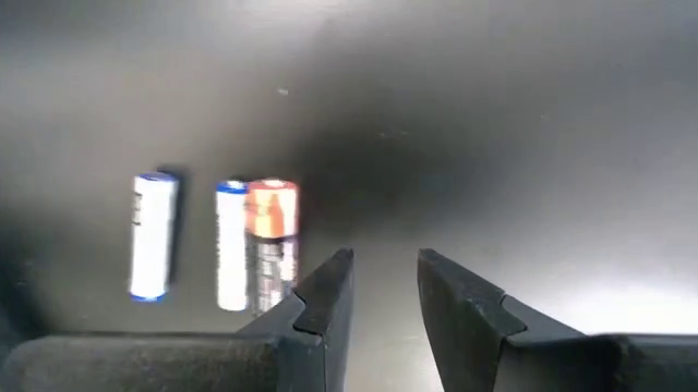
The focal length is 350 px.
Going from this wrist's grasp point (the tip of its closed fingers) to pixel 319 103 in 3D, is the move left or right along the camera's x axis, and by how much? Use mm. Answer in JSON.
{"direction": "left", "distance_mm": 21}

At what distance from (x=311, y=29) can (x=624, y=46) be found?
0.096 metres

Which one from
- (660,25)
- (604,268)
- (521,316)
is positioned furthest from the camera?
(604,268)

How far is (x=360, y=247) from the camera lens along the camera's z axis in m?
0.132

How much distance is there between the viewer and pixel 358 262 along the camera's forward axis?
13.5 cm

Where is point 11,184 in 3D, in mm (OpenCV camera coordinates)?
(-122, -6, 125)

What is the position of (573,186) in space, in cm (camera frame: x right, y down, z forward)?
(7.8, -0.5, 12.3)

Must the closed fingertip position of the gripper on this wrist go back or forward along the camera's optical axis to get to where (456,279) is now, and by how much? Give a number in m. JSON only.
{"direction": "back", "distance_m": 0.032}

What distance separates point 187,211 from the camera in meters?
0.128

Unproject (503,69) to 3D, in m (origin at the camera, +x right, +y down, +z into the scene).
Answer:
(0.047, -0.041, 0.110)

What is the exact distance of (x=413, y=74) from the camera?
110mm

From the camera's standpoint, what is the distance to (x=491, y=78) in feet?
0.363

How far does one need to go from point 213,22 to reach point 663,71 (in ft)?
0.460

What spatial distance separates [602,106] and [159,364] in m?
0.136

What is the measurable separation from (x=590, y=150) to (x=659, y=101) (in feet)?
0.080

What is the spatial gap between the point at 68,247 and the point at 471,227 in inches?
6.03

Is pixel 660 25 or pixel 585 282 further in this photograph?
pixel 585 282

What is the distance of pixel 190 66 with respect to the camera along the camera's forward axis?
111 millimetres

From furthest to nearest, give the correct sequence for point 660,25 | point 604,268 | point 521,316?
point 604,268, point 660,25, point 521,316

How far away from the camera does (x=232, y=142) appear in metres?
0.119

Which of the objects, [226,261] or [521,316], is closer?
[521,316]

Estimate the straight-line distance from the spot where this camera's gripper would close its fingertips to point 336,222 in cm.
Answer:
2.7

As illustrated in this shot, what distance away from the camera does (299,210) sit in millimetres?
128

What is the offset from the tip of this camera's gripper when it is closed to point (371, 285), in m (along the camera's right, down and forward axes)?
(-0.003, 0.014, 0.028)

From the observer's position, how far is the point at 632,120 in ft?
0.376

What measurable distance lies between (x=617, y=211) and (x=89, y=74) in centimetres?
18.6

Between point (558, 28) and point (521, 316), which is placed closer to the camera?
point (521, 316)
